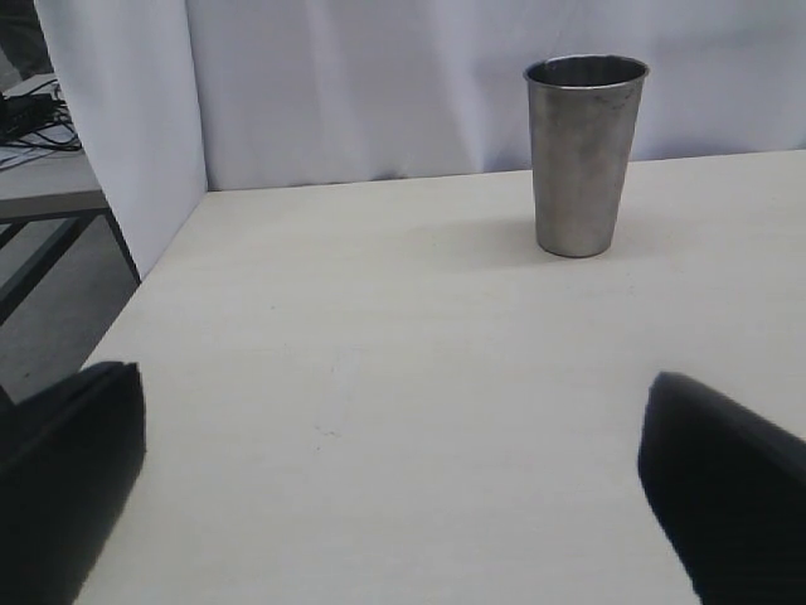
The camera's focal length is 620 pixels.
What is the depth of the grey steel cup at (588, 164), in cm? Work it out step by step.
Physical size: about 16.0 cm
Endpoints: (585, 55), (592, 254)
Size in pixels = sqrt((592 - 585)^2 + (254 - 55)^2) = 199 px
Distance from the camera = focal length * physical size / size in pixels = 620 * 16.0 / 199 = 49.8 cm
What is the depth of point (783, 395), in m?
0.364
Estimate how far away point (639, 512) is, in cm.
30.9
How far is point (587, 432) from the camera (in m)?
0.356
